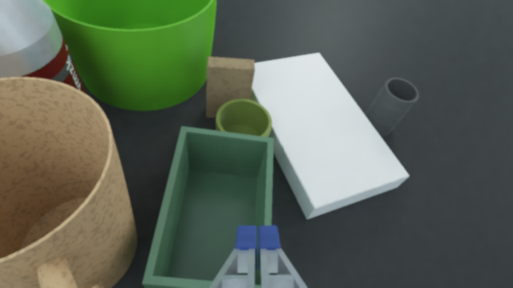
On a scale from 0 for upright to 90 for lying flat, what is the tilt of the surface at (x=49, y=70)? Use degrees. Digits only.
0
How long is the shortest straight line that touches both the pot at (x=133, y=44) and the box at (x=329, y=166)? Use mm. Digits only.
29
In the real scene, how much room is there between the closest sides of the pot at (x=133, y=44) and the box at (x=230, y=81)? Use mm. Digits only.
16
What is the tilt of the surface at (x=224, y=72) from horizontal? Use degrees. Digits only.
90
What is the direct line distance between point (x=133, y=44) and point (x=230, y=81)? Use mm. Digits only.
76
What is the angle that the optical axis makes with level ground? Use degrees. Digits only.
54
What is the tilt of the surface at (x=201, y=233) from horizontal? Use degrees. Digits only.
0
